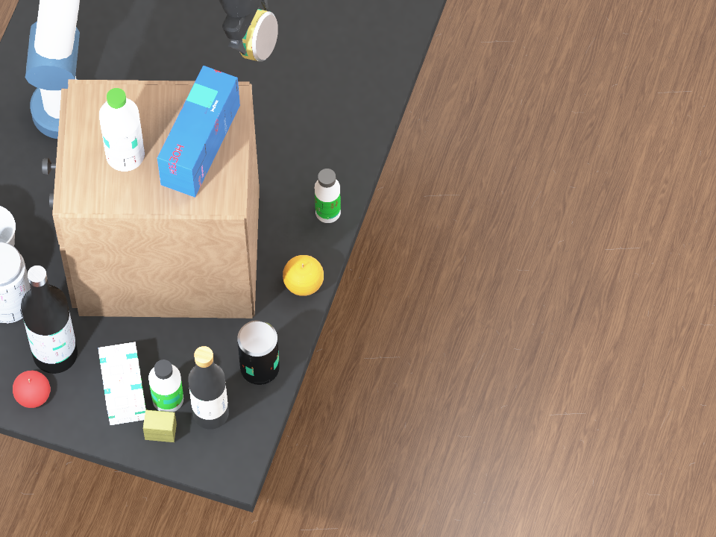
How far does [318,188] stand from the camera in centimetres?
503.8

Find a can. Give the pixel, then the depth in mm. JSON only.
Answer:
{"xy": [258, 352], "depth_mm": 4880}

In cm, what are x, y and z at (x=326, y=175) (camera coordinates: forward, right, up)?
(501.8, -5.4, 15.7)

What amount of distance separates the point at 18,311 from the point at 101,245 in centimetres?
27.8

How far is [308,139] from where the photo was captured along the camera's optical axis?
17.054ft

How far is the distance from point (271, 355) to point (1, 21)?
1.464 metres

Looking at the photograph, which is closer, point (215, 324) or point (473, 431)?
point (215, 324)

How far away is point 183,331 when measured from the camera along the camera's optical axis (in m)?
5.033

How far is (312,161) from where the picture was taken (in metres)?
5.178

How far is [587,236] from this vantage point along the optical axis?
584.4 centimetres

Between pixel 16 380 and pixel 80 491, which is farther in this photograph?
pixel 80 491

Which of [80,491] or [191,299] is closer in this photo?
[191,299]

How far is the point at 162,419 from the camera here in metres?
4.905

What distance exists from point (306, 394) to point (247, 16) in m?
1.058

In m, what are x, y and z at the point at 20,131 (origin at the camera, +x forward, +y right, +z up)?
(5.208, -0.592, 0.240)

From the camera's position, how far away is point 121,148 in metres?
4.692

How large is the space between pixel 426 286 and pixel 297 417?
1.228 ft

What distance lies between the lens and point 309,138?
17.056 ft
